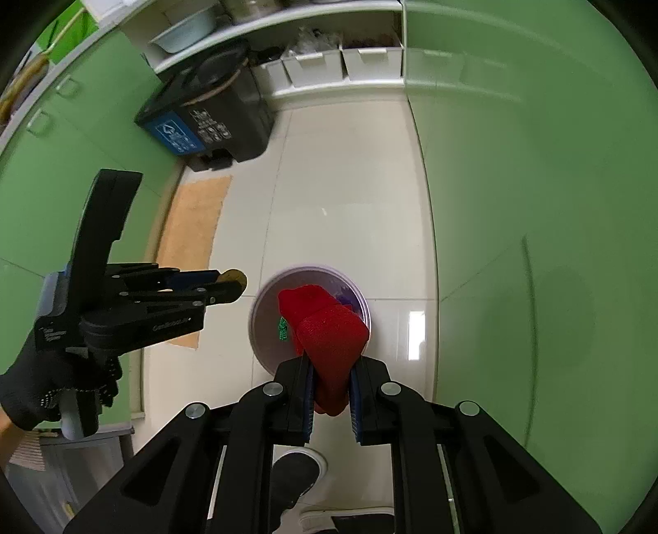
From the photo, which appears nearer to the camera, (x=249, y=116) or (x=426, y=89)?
(x=426, y=89)

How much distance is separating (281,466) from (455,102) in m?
0.841

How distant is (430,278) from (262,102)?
81.7 centimetres

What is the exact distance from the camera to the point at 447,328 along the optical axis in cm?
45.1

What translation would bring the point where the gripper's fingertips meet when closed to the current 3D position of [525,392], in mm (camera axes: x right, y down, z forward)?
(167, 62, 24)

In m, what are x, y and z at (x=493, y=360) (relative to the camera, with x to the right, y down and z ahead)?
(0.184, 0.092, 0.233)

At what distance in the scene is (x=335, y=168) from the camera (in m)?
0.731

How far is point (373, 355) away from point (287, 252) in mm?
354

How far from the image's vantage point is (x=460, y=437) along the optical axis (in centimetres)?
5.4

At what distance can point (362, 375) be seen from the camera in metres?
0.084

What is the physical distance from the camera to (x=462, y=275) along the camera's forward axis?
368 mm

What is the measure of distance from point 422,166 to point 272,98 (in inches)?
25.63

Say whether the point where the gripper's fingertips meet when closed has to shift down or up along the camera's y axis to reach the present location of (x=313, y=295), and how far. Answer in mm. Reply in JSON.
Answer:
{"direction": "up", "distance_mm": 29}

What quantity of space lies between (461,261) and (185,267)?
2.583 ft

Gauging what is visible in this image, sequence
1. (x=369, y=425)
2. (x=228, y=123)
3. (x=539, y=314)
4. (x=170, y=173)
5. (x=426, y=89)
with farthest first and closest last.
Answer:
(x=170, y=173) → (x=228, y=123) → (x=426, y=89) → (x=539, y=314) → (x=369, y=425)

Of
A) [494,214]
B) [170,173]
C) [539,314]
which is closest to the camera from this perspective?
[539,314]

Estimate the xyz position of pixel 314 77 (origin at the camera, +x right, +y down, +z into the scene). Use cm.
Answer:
(-6.4, -75.6, 71.7)

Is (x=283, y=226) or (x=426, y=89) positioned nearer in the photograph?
(x=426, y=89)

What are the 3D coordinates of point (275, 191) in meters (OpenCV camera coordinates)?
(-0.177, -0.278, 0.746)

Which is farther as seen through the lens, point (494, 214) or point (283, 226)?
point (283, 226)

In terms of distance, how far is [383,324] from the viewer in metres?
0.591

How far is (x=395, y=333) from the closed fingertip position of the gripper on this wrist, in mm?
484

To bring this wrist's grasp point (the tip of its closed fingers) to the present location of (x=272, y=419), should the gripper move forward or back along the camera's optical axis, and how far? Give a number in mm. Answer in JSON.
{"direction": "back", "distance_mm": 64}

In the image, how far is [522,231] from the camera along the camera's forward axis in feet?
0.580

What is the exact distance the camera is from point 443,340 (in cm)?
46.9

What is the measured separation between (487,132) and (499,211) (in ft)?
0.316

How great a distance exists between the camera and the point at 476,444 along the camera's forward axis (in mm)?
47
